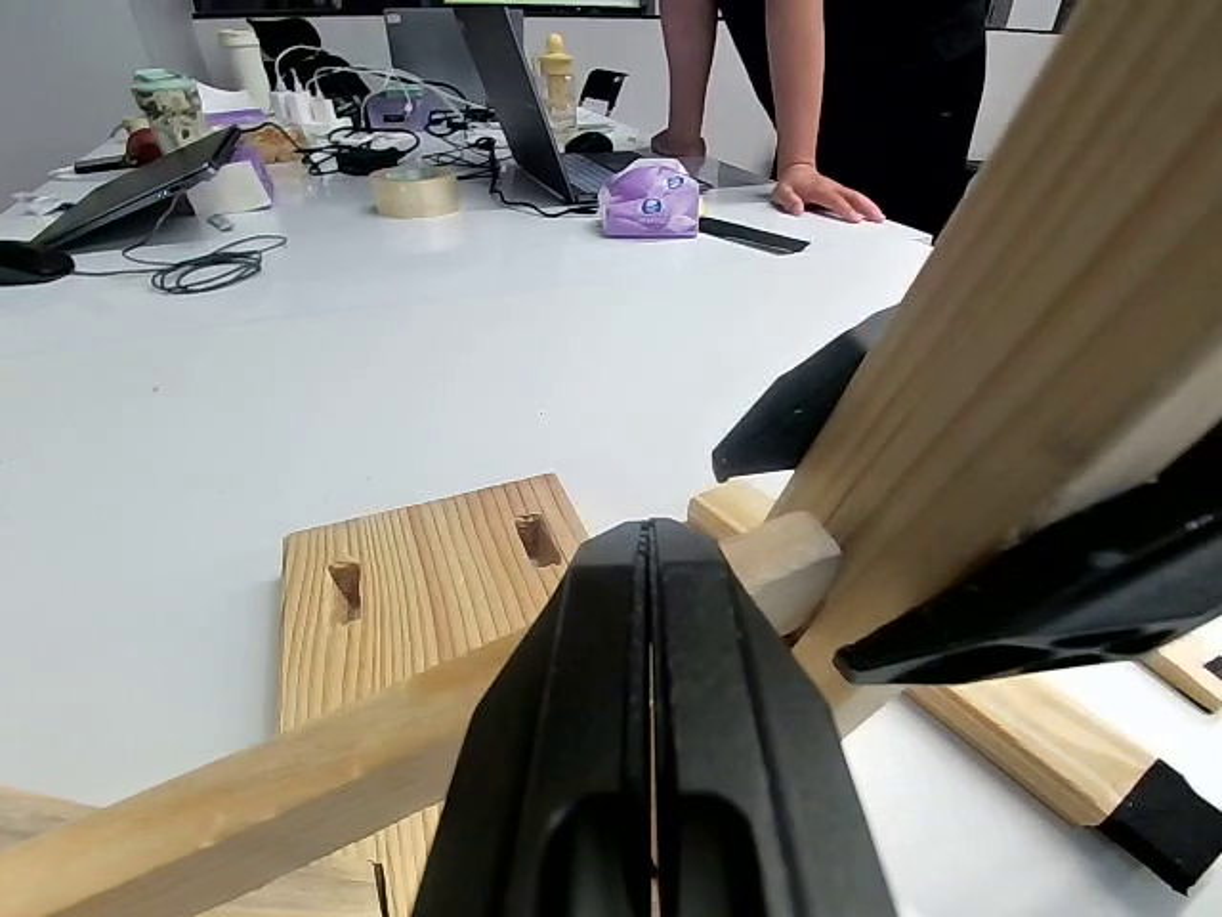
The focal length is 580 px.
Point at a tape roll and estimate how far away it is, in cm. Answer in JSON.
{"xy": [409, 191], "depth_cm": 76.9}
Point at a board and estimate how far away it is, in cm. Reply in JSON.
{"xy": [392, 593], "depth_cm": 25.0}
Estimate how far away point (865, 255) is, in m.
0.697
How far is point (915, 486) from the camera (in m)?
0.101
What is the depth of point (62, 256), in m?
0.595
